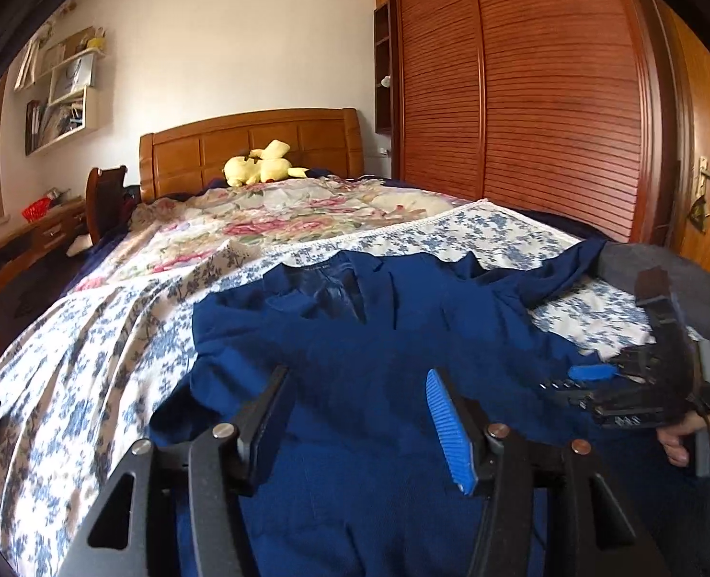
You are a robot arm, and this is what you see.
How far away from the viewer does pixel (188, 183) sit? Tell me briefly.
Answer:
148.4 cm, roughly.
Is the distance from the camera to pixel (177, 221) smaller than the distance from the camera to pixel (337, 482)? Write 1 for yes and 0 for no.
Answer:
0
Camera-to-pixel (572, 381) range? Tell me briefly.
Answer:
Around 23.8 cm.
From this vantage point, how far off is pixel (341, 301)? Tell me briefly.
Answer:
The camera is 43.5 cm from pixel (341, 301).
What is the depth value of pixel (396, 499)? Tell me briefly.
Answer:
I'd estimate 15.8 cm.
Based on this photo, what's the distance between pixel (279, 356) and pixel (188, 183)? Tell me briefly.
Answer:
Roughly 165.6 cm.
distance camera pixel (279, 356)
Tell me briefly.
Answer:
The camera is 29.9 cm from pixel (279, 356).
